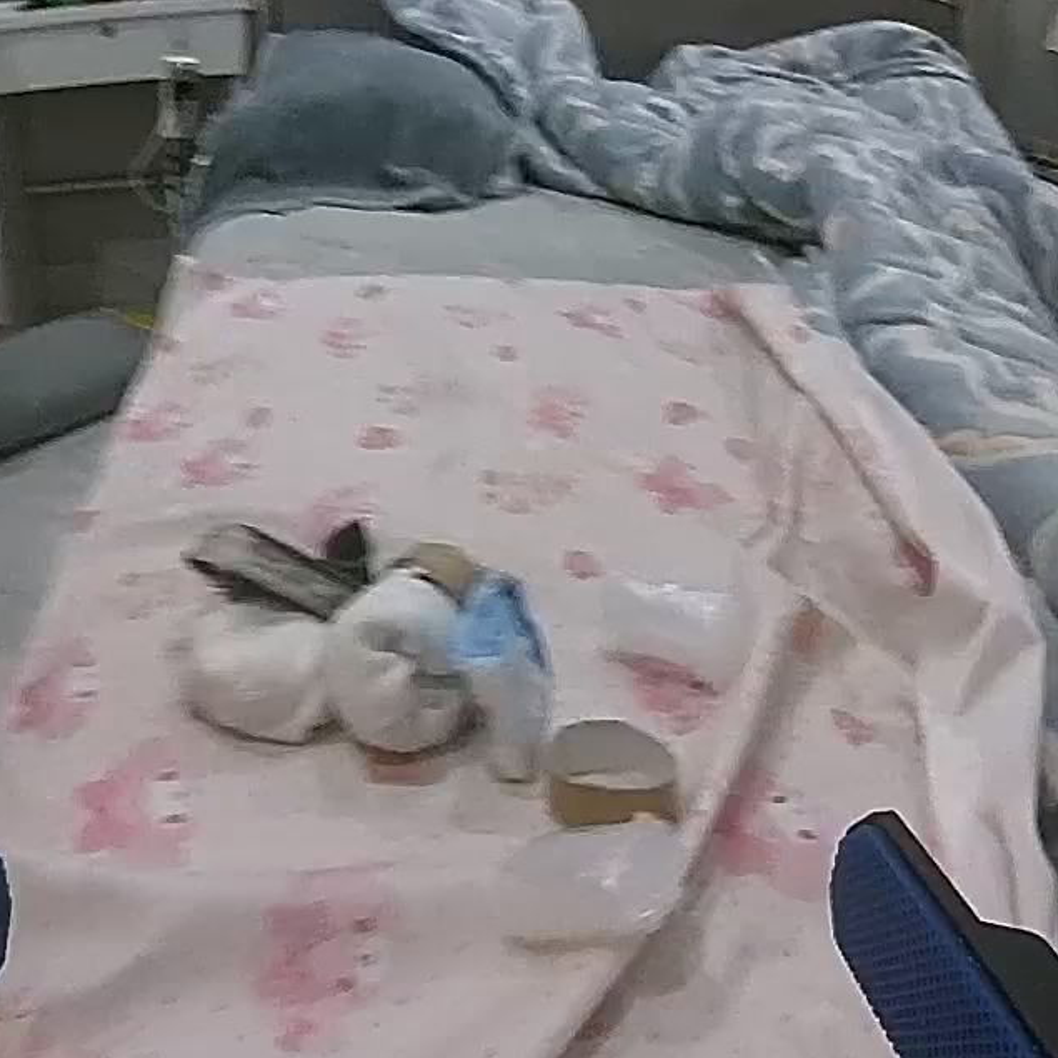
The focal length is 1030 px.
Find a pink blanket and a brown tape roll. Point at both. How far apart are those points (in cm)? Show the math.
Pink blanket: pixel (355, 1045), depth ≈ 27.3 cm
Brown tape roll: pixel (608, 773), depth ≈ 34.1 cm
Difference in the image plane ≈ 10.7 cm
Depth difference = 34.1 − 27.3 = 6.8 cm
Distance = √(difference in the image plane² + depth difference²) = √(10.7² + 6.8²) = 12.7 cm
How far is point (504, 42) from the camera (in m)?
1.393
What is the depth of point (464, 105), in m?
1.210
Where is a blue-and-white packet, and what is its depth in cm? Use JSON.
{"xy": [505, 653], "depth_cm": 36.4}
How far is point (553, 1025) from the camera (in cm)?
25.6
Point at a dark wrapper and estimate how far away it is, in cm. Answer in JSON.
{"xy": [280, 570], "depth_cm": 40.8}
